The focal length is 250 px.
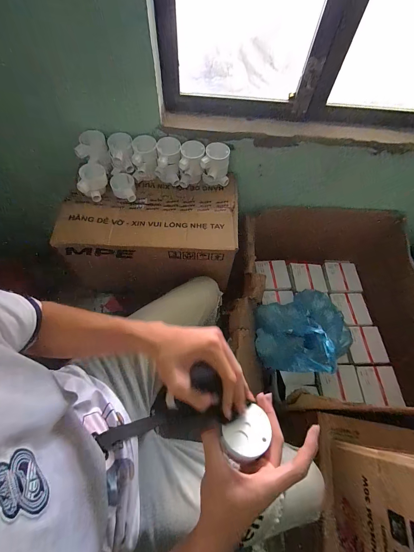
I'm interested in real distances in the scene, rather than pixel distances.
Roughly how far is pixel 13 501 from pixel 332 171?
936mm

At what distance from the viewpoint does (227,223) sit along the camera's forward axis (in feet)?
2.255

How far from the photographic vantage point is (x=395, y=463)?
0.404 metres

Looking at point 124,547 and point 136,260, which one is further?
point 136,260

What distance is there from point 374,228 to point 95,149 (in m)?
0.928

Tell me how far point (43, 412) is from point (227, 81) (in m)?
1.245

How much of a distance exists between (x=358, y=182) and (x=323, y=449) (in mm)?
775

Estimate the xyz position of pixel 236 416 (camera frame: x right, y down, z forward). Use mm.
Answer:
(39, 187, 336)

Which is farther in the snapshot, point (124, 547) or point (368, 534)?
point (368, 534)

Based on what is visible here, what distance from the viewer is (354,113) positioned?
28.58 inches

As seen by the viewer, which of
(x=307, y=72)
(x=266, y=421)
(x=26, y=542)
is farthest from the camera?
(x=307, y=72)

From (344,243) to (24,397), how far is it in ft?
3.292

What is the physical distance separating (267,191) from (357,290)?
0.503 m

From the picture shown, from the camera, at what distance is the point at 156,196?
73.5cm

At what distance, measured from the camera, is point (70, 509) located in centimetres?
26.6

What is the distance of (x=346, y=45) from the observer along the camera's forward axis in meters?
0.610

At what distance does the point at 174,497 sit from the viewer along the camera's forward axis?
1.425ft

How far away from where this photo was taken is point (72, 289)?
71.4cm

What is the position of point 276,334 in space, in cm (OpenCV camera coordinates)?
(21.4, 17.9, 77.5)

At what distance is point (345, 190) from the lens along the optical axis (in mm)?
837

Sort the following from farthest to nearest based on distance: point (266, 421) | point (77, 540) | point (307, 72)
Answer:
point (307, 72) → point (266, 421) → point (77, 540)

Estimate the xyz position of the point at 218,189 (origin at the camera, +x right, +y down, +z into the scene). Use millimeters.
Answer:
(36, -262, 761)

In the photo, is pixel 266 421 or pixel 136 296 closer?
pixel 266 421
